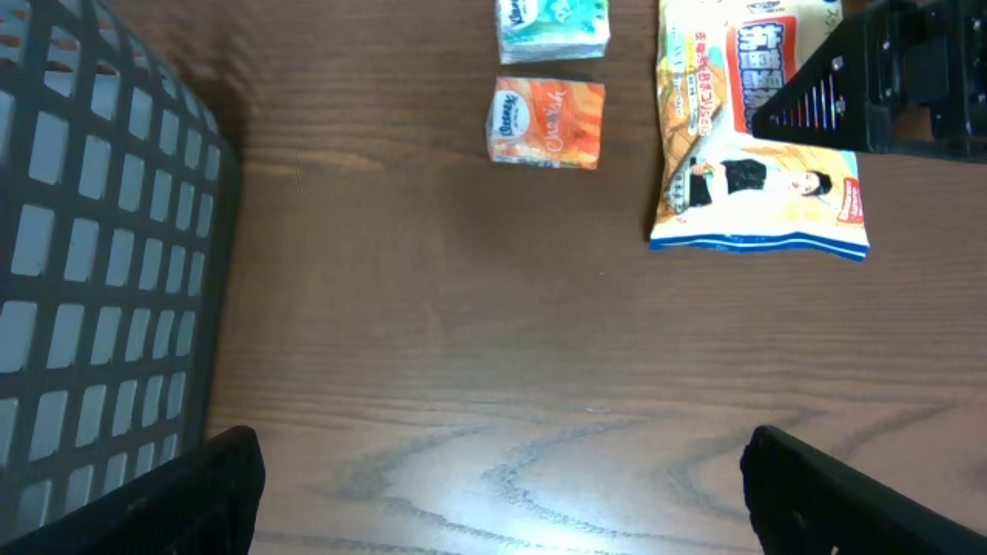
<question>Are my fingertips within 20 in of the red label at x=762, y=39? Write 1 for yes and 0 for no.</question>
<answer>1</answer>
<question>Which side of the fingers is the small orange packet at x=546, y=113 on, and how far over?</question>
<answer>Right by 3.2 cm.</answer>
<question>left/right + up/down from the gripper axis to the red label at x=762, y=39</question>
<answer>Right by 17.3 cm, up by 7.0 cm.</answer>
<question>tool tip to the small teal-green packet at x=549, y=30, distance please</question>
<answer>31.2 cm.</answer>
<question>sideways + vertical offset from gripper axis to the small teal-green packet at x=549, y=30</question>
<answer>Right by 3.5 cm, up by 7.5 cm.</answer>
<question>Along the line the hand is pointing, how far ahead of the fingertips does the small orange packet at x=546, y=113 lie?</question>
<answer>27.2 cm.</answer>
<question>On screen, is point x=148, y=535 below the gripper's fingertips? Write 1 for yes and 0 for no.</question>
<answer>1.</answer>
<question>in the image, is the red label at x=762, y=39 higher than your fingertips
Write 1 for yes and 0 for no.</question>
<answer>1.</answer>
